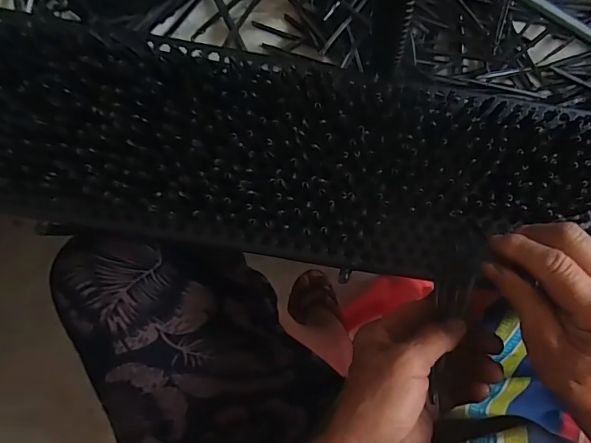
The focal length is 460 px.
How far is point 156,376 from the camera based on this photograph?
1.264 feet

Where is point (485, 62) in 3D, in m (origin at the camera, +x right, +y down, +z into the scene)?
(0.171, -0.143, 0.379)

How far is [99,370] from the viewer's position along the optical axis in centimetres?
39.8

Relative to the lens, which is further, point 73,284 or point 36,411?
point 36,411

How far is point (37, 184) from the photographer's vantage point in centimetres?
33.0

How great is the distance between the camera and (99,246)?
416mm

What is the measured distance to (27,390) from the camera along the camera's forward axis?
119.1cm

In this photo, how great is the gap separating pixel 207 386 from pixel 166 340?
0.160 ft

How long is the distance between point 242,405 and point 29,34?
0.995ft

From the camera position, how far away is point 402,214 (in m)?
0.32

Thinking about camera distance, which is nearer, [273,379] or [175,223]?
[175,223]

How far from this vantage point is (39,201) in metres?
0.34

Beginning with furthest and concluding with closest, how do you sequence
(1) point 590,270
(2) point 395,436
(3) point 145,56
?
(3) point 145,56
(2) point 395,436
(1) point 590,270

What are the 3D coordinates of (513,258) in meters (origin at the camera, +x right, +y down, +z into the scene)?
(0.125, 0.021, 0.242)

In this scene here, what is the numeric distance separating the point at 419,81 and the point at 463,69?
5.2cm

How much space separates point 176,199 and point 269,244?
67 millimetres

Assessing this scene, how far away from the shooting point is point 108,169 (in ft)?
1.03

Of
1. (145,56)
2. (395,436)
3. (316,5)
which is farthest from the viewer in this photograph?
(316,5)

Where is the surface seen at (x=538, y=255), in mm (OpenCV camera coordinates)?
(134, 19, 231)

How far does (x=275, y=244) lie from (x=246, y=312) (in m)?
0.12

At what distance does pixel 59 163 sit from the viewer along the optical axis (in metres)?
0.32

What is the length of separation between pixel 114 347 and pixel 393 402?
0.23m
